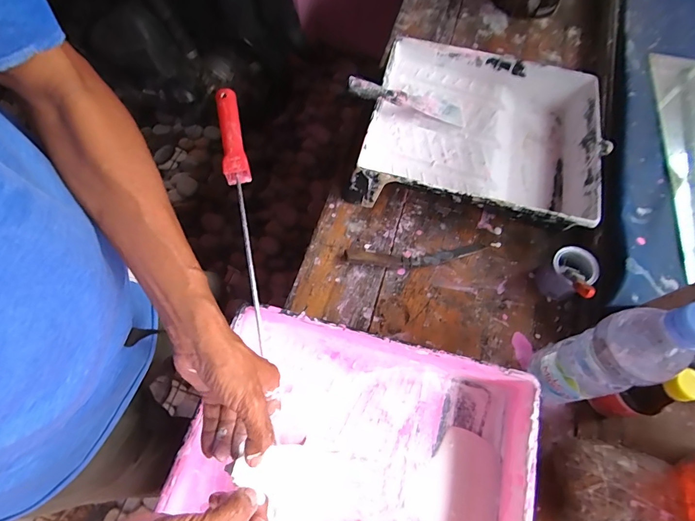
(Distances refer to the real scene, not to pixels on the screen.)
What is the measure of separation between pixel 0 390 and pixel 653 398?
572mm

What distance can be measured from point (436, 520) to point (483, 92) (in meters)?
0.649

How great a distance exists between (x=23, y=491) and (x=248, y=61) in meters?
1.383

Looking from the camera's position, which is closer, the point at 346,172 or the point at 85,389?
the point at 85,389

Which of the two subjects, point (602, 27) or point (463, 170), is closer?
point (463, 170)

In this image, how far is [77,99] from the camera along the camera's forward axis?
27.9cm

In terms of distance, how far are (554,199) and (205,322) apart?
58.3 cm

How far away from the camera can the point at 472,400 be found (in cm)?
48.8

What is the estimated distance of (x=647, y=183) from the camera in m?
0.573

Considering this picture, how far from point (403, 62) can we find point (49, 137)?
571 mm

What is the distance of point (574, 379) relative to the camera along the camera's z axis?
0.406 meters

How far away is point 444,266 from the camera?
566mm

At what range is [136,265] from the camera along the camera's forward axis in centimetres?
30.6

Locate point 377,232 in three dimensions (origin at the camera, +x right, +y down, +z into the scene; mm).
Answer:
(46, -44, 589)

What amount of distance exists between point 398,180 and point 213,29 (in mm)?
886

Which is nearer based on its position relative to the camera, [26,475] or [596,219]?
[26,475]

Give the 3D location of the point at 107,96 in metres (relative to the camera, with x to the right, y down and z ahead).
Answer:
(-0.188, -0.129, 0.301)

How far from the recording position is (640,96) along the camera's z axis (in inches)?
25.65

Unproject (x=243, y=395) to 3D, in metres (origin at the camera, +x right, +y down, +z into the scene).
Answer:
(-0.079, 0.103, 0.292)

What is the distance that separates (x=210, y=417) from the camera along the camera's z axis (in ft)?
1.124

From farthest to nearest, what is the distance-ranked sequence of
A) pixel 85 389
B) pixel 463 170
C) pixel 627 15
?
pixel 627 15 → pixel 463 170 → pixel 85 389

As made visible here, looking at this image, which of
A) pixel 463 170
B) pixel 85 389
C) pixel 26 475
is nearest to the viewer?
pixel 85 389

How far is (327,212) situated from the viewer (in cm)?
60.1
